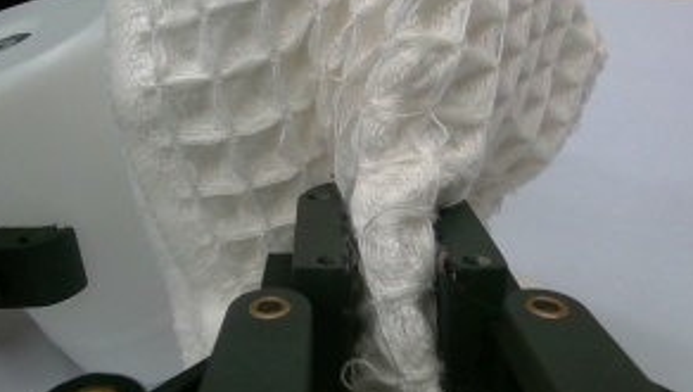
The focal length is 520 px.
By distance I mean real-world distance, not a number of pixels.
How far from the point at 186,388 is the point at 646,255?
18.0cm

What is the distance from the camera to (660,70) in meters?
0.277

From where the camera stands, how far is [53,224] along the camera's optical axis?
14.6cm

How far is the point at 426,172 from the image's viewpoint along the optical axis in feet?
0.281

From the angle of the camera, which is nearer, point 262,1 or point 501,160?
point 262,1

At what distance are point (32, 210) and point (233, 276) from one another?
7.3 centimetres

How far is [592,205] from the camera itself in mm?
214

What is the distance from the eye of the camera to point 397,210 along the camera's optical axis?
82 millimetres

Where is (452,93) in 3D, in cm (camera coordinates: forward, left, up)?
(8.9, -1.8, 1.7)

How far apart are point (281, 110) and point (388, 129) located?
2.1 centimetres

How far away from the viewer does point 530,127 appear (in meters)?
0.112

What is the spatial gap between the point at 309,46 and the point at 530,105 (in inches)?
1.95

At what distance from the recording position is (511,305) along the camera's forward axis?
0.236ft

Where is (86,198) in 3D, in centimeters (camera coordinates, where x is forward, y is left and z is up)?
(14.7, 7.5, -0.1)

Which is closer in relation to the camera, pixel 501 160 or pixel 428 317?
pixel 428 317

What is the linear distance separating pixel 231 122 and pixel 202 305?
0.044m

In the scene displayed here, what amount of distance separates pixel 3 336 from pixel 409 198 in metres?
0.230

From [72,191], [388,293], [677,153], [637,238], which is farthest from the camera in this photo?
[677,153]

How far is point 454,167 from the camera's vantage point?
0.089 metres

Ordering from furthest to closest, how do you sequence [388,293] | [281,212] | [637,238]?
[637,238] > [281,212] > [388,293]

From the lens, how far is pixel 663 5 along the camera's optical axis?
330mm

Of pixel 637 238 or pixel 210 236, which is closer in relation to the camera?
pixel 210 236

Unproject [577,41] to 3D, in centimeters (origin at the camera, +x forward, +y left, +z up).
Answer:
(11.7, -5.2, 3.5)
